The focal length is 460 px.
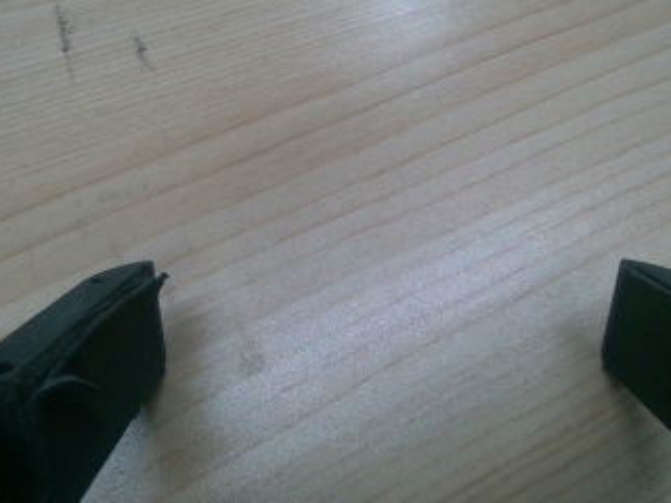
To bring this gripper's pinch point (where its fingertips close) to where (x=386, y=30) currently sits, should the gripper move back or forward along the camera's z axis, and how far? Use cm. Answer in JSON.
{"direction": "forward", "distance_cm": 2.7}

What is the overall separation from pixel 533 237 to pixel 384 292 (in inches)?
1.57

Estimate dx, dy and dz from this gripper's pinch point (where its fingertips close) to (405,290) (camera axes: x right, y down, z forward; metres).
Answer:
(0.007, 0.001, -0.008)

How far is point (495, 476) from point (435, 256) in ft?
0.158

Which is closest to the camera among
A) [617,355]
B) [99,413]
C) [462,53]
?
[99,413]

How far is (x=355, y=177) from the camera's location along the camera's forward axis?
0.118m

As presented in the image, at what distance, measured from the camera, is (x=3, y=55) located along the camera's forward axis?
0.137 meters

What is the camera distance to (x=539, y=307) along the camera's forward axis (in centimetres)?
10.4

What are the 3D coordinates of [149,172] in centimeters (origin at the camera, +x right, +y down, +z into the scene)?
(-4.9, -2.1, 11.9)

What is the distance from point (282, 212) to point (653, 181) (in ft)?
0.319

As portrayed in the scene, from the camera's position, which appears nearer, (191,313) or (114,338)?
(114,338)

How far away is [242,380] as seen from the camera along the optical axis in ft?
0.318

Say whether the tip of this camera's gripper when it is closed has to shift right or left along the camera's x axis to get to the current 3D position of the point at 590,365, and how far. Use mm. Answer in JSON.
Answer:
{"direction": "right", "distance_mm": 46}

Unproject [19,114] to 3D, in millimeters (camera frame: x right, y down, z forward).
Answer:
(-89, -39, 127)

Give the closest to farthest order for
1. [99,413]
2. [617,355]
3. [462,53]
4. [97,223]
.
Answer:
[99,413]
[617,355]
[97,223]
[462,53]

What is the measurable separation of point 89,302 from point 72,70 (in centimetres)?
9.8

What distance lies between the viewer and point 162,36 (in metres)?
0.140

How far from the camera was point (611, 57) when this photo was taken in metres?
0.137

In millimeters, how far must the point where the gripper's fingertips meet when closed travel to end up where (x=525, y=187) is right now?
47

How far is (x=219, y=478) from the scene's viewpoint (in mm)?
89

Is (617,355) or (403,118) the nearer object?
(617,355)

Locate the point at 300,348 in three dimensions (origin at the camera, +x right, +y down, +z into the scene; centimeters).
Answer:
(-0.8, 2.1, 10.0)

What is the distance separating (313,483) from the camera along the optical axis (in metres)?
0.089

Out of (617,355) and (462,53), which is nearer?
(617,355)

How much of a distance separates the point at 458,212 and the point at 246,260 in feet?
0.176

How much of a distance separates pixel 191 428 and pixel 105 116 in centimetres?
8.9

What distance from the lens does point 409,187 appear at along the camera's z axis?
0.385ft
